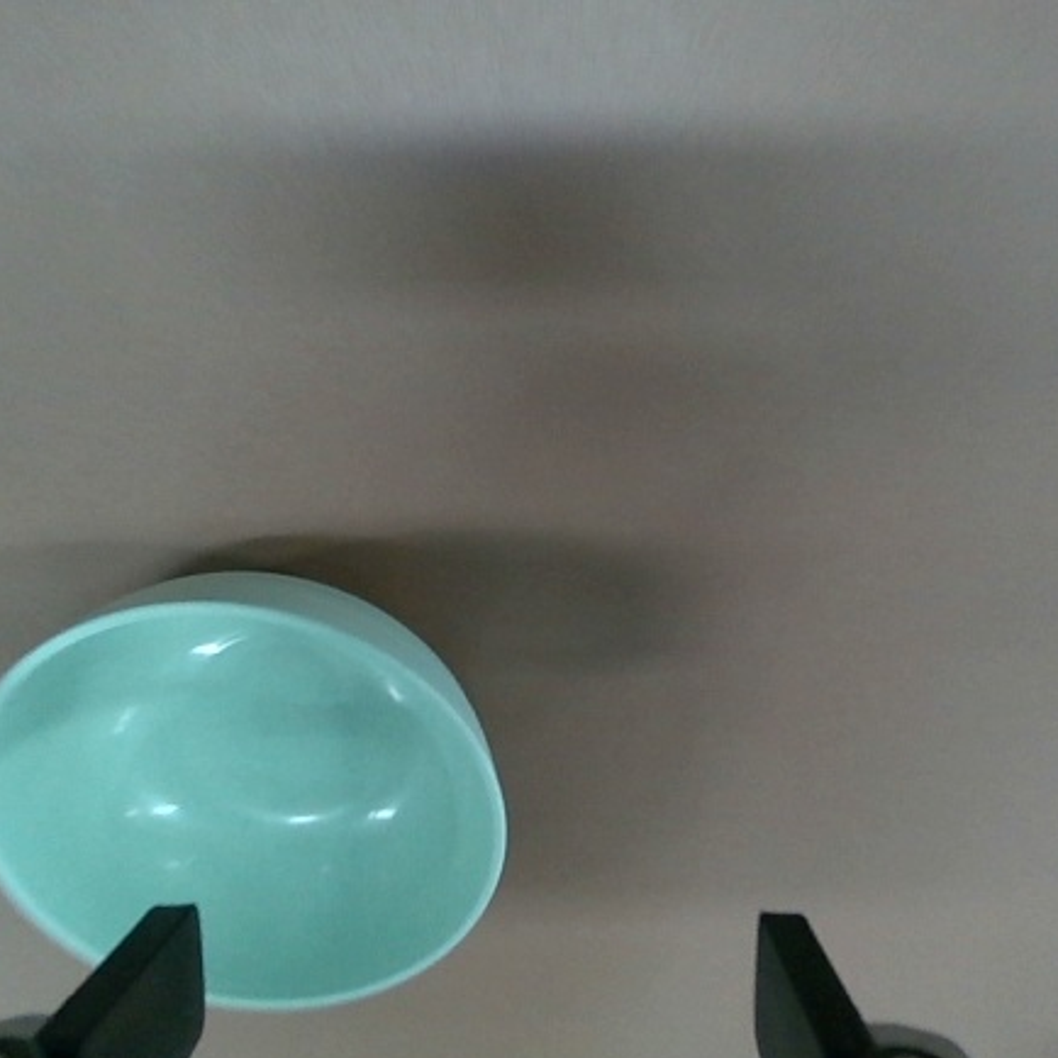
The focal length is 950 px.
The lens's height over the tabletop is 24 cm.
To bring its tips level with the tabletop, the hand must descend 12 cm.
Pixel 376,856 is 2 cm above the tabletop.
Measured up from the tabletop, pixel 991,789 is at 0 cm.
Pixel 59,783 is 3 cm above the tabletop.
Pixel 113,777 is 2 cm above the tabletop.
